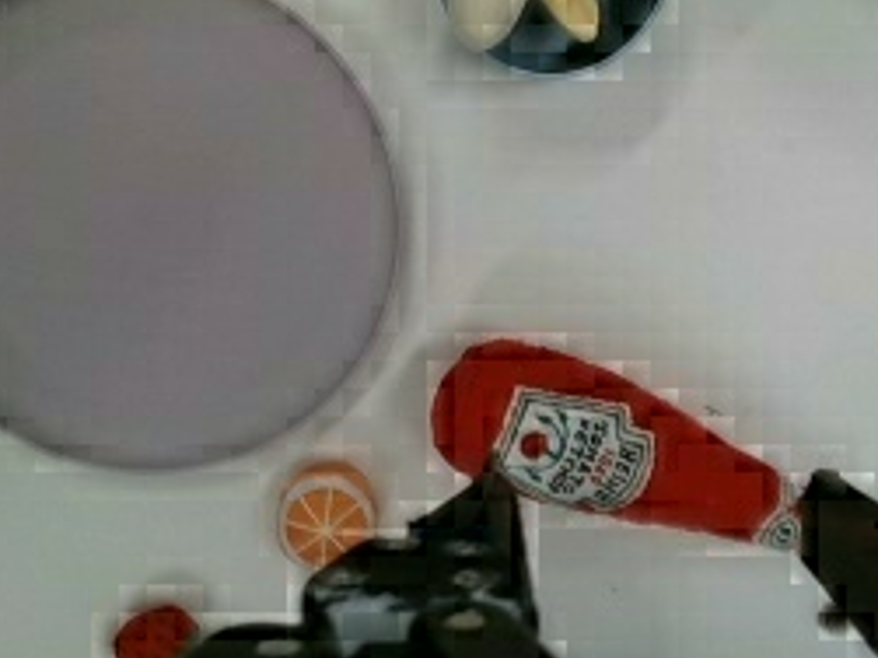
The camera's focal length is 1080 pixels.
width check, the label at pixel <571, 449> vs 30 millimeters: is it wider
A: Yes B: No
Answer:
A
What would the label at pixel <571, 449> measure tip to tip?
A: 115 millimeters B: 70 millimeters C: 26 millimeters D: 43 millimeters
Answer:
B
